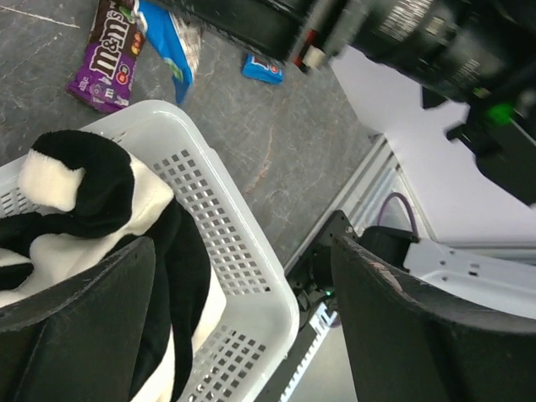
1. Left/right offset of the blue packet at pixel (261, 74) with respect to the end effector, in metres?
Estimate: 0.026 metres right.
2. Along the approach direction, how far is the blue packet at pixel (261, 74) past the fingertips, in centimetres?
Roughly 37.0 centimetres.
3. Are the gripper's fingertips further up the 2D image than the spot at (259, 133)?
No.
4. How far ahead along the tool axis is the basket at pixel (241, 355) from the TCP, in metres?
0.028 metres ahead.
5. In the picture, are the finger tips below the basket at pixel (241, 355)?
No.
